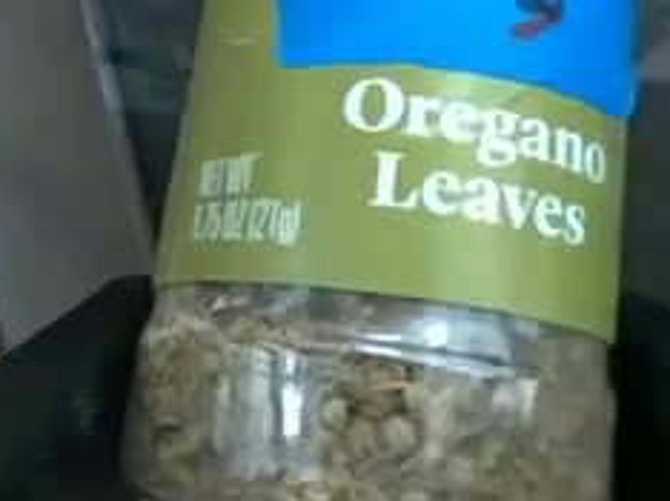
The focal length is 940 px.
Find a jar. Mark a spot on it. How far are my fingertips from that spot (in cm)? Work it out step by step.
Where the fingertips would meet: pixel (374, 328), depth ≈ 10.9 cm
Jar: pixel (373, 405), depth ≈ 7.4 cm
Forward = object depth - fingertip depth = 7.4 - 10.9 = -3.5 cm
Right of the fingertips ≈ -0.3 cm
Down from the fingertips ≈ 0.0 cm
Distance = sqrt(forward^2 + right^2 + down^2) = sqrt((-3.5)^2 + (-0.3)^2 + 0.0^2) = 3.5 cm
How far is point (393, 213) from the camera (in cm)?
7.6
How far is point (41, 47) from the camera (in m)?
0.155
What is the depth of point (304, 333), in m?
0.076
